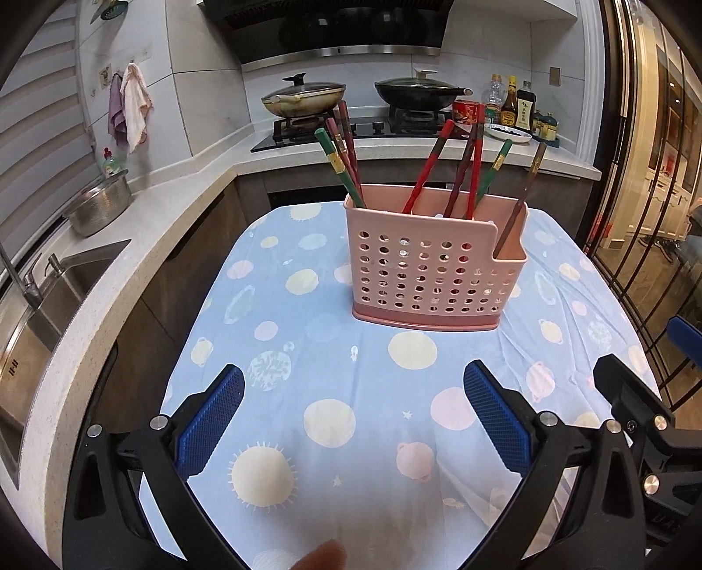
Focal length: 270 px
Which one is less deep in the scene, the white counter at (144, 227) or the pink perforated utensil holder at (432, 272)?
The pink perforated utensil holder.

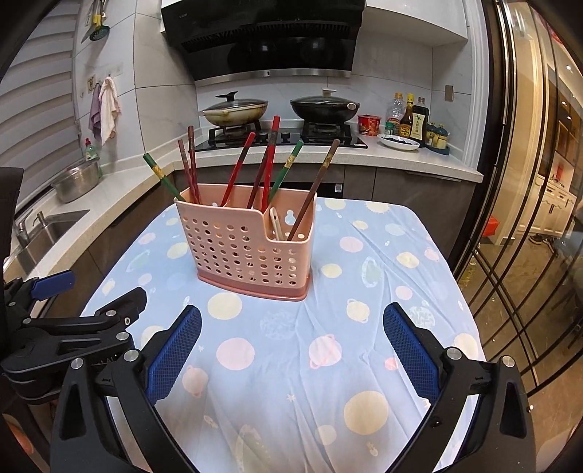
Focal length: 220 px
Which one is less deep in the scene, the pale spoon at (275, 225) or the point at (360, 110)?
The pale spoon at (275, 225).

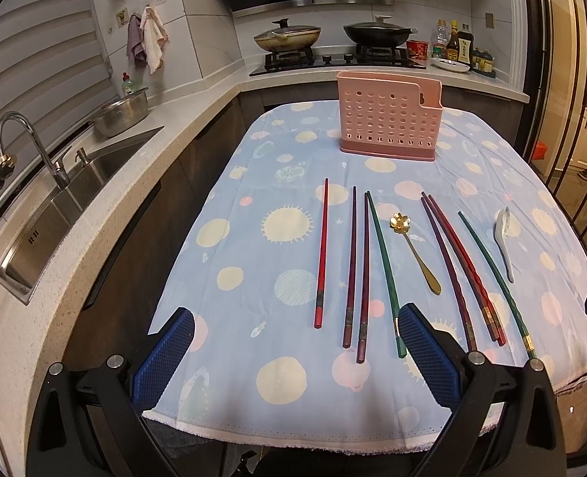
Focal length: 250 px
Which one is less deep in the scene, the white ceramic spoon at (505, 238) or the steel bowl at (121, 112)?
The white ceramic spoon.

